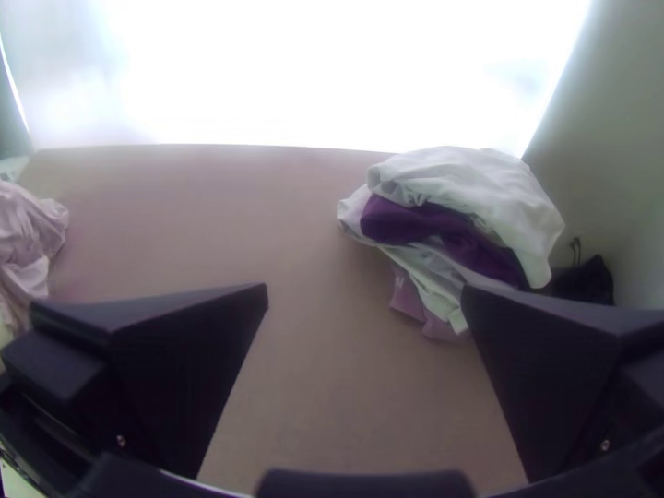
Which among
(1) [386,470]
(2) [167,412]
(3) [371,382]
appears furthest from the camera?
(3) [371,382]

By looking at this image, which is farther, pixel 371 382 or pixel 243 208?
pixel 243 208

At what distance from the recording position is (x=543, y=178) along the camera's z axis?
34.40 inches

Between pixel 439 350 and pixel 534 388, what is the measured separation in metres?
0.362

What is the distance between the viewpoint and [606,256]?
4.045 feet

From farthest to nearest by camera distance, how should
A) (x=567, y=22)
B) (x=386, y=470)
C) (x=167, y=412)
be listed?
(x=567, y=22), (x=386, y=470), (x=167, y=412)

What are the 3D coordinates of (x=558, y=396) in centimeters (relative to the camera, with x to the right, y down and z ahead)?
(4.9, 3.6, 5.2)

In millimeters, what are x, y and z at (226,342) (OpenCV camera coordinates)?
(-30, 27, 85)

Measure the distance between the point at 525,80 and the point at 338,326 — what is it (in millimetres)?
743

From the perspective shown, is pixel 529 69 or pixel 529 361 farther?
pixel 529 69

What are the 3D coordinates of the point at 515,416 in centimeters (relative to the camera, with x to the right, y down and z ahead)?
(5.0, 5.0, 7.1)

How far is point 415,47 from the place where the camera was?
0.596 m

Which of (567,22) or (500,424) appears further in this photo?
(567,22)

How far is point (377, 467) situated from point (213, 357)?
33.8 cm

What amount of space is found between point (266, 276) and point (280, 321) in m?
0.074

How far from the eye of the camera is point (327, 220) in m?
0.519

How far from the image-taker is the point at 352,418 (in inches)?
13.65

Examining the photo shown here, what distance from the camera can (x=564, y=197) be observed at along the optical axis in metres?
0.935

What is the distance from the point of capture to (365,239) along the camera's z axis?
43.8cm

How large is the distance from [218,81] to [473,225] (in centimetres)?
70.4

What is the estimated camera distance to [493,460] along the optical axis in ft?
0.990

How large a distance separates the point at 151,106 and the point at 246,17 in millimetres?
401

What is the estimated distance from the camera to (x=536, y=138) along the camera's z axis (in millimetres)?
753
